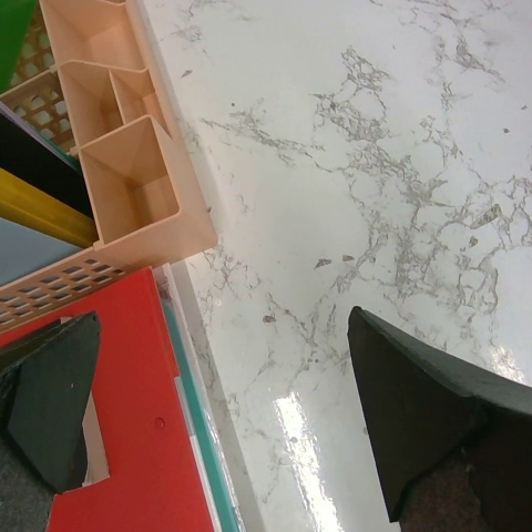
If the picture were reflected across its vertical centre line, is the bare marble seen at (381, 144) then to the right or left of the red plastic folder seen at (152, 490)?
Left.
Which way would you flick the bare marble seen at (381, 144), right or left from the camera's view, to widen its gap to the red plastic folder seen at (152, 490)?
Right.
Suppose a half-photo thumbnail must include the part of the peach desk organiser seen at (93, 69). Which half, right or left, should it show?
Left.
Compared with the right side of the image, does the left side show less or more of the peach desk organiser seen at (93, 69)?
More.
